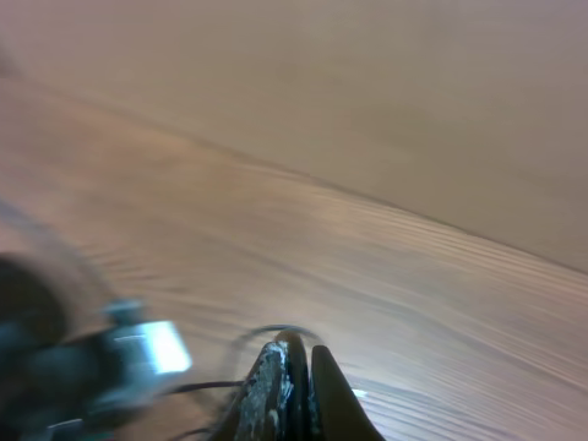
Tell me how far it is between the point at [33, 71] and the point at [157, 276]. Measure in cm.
54.9 cm
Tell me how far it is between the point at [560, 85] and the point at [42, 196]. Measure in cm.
75.7 cm
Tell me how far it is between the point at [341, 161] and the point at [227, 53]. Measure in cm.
22.5 cm
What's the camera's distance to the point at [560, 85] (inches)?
15.1 in
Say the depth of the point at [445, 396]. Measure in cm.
47.8 cm
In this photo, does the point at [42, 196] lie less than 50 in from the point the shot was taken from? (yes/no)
yes
